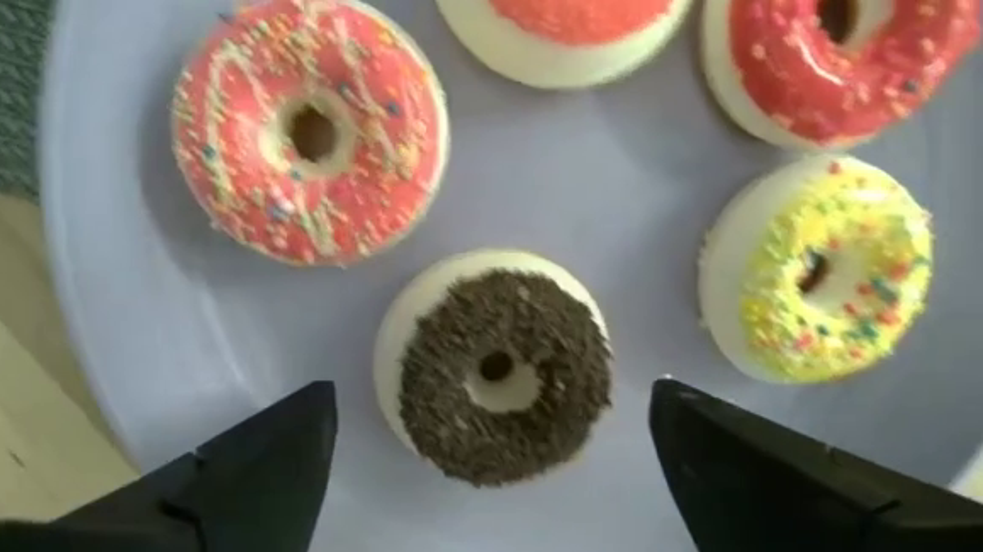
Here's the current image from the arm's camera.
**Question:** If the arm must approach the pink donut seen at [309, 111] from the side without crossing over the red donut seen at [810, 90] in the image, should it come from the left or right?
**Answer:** left

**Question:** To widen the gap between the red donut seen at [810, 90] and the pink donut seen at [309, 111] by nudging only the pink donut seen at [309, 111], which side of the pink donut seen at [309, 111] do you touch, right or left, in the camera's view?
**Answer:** right

